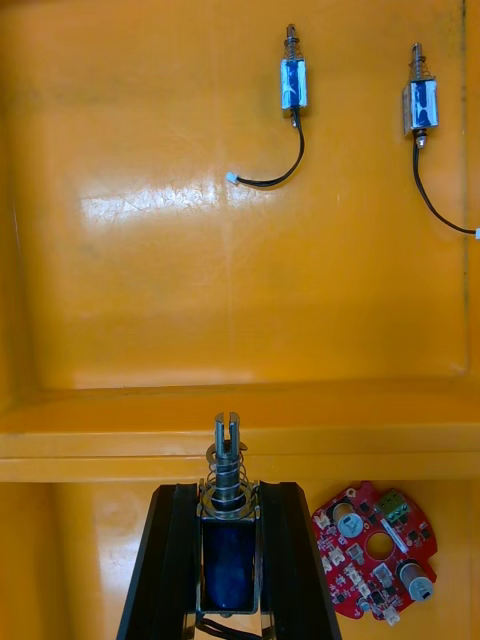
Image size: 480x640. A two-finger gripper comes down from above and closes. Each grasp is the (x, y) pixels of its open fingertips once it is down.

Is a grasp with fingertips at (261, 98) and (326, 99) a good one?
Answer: Yes

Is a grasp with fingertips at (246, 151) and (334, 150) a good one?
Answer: No

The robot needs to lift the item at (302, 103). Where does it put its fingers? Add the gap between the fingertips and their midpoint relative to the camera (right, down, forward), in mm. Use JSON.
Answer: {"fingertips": [[262, 82], [322, 78]], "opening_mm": 37, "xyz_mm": [38, -143, 242]}

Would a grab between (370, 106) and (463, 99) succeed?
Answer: Yes

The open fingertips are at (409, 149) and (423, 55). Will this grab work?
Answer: No

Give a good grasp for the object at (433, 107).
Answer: [[384, 99], [449, 97]]

